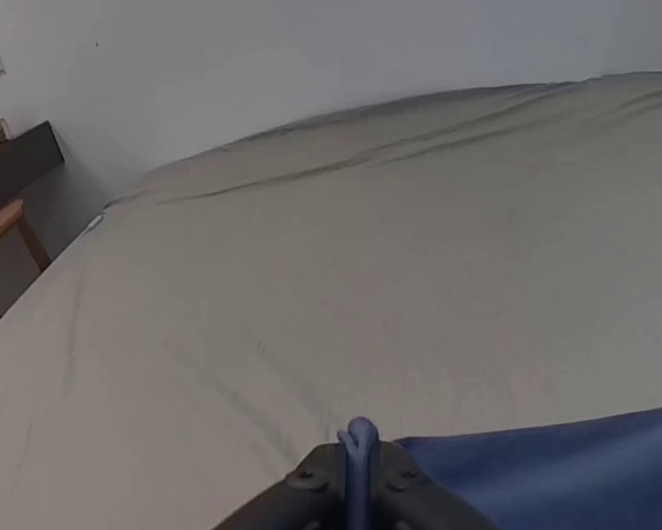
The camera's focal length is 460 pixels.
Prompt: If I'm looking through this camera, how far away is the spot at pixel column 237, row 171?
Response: roughly 95.8 cm

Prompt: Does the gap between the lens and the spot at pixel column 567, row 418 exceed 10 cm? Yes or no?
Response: yes

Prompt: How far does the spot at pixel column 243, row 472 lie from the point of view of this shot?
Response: roughly 32.6 cm

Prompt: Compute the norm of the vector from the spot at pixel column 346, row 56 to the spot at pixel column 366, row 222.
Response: roughly 60.6 cm

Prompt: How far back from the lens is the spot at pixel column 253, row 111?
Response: roughly 112.3 cm

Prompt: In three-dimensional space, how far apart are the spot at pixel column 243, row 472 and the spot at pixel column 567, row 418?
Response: roughly 24.3 cm

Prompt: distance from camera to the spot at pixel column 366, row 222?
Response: roughly 61.8 cm

